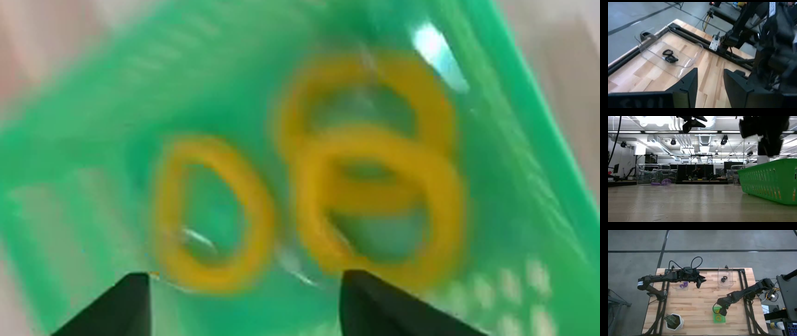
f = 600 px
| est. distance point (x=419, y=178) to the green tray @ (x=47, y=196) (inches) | 5 |
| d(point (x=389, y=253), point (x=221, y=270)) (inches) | 2 |
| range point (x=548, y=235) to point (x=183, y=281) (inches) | 5 |
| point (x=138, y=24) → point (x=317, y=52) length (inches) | 2 |
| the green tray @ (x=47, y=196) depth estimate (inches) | 8 |
